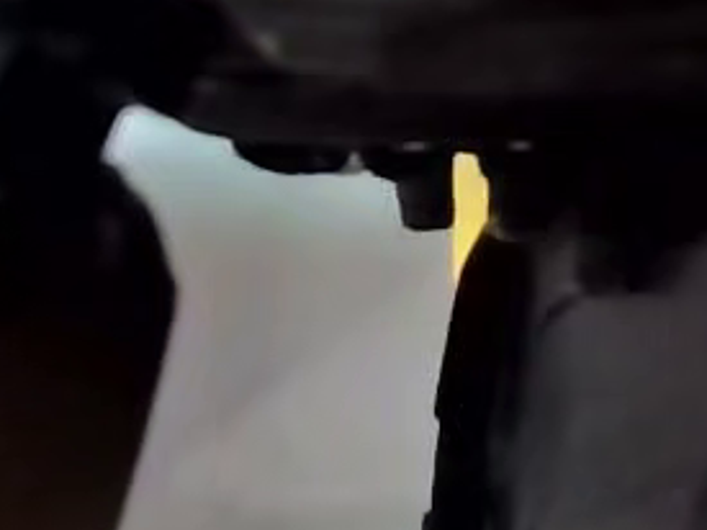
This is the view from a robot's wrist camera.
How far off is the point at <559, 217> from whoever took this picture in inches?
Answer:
4.6 in.
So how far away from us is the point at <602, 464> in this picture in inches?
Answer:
4.2 in.
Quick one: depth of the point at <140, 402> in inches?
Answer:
2.7 in.
